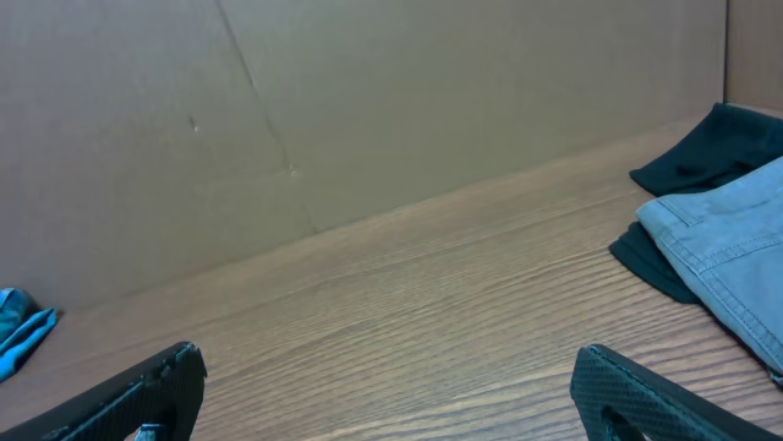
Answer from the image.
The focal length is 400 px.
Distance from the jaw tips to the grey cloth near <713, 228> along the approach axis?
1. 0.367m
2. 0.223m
2
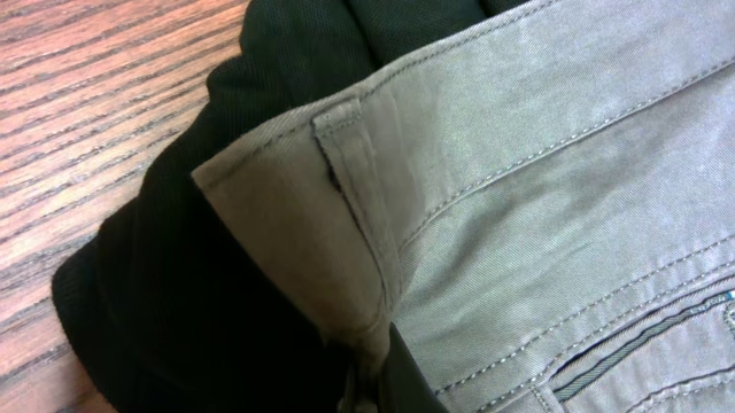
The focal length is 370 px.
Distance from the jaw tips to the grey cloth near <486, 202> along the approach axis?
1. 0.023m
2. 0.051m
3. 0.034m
1
